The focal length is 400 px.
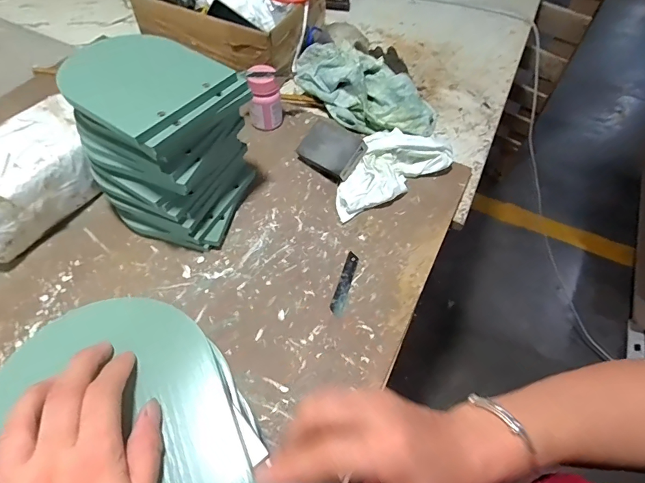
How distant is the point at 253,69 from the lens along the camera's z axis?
2.216 feet

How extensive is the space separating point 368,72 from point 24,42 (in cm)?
77.6

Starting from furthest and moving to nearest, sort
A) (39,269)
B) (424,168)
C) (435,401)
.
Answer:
(435,401), (424,168), (39,269)

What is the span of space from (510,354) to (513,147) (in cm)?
89.4

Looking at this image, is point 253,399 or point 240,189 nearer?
point 253,399

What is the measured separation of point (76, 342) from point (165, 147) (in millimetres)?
243

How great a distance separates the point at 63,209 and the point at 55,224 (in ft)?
0.11

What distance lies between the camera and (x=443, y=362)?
1.43 m

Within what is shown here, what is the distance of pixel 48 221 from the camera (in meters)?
0.57

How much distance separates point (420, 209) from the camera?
0.64 metres

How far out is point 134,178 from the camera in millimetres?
497

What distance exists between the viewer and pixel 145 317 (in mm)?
301

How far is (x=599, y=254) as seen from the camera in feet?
5.35

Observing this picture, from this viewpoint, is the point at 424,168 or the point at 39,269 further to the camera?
the point at 424,168

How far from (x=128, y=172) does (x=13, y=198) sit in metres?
0.15

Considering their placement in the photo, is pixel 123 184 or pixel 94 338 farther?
pixel 123 184

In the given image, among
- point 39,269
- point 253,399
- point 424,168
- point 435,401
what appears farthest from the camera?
point 435,401

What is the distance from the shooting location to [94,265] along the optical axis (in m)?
0.57

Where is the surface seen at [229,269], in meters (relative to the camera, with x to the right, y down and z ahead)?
(-0.131, 0.039, 0.569)

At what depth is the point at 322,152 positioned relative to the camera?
0.65 m

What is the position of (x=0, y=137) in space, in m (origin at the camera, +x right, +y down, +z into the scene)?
(-0.430, -0.140, 0.554)

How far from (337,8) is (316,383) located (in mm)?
1004

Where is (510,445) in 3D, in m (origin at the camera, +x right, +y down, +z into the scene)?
(0.125, 0.136, 0.261)
